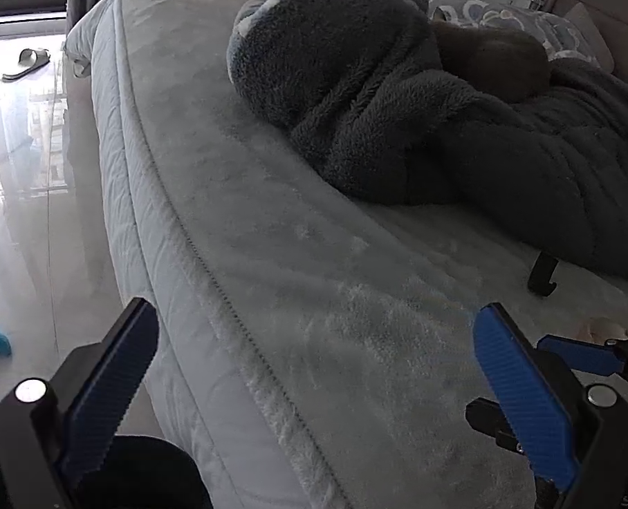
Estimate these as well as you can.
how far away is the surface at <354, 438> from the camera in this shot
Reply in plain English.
Looking through the camera, the surface at <354, 438> is about 0.214 metres away.
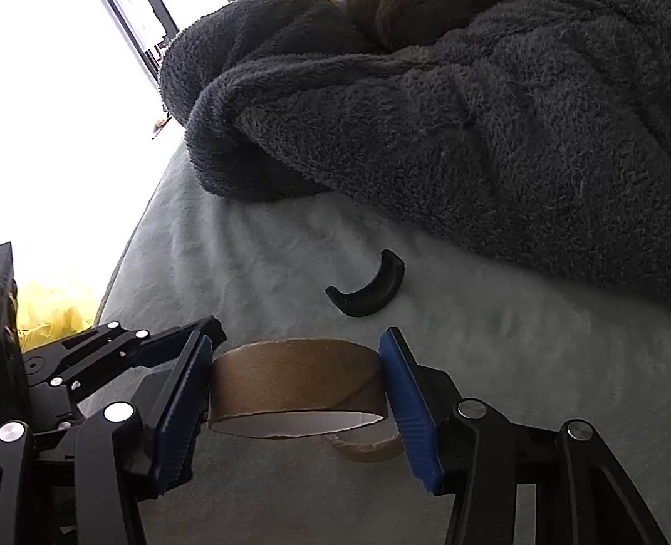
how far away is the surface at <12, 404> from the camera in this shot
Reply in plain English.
Looking through the camera, the surface at <12, 404> is about 0.098 metres away.
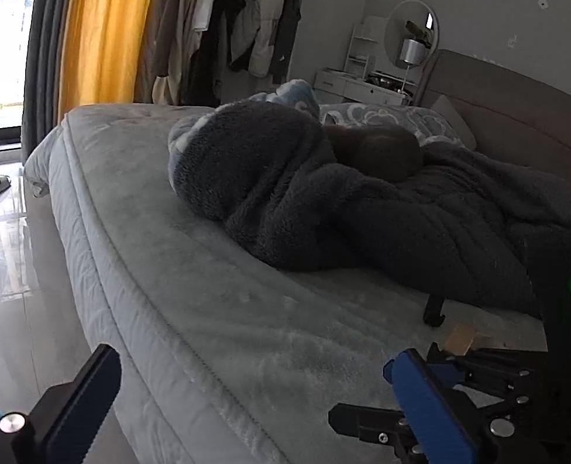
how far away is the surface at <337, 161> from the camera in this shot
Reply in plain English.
Looking through the camera, the surface at <337, 161> is about 0.564 metres away.
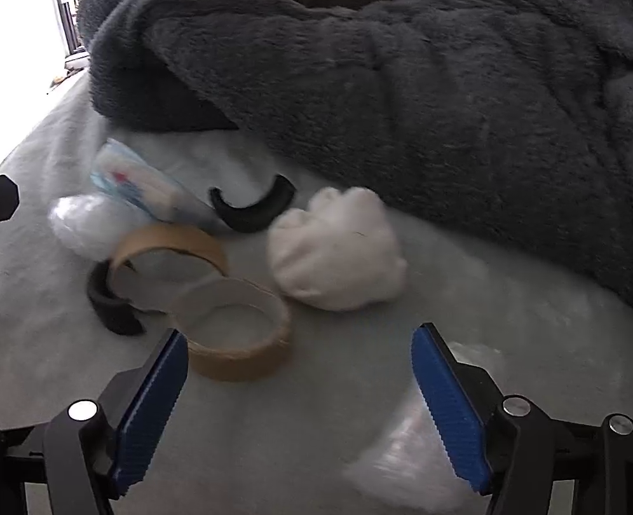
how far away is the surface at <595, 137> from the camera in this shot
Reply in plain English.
Looking through the camera, the surface at <595, 137> is about 0.200 metres away.
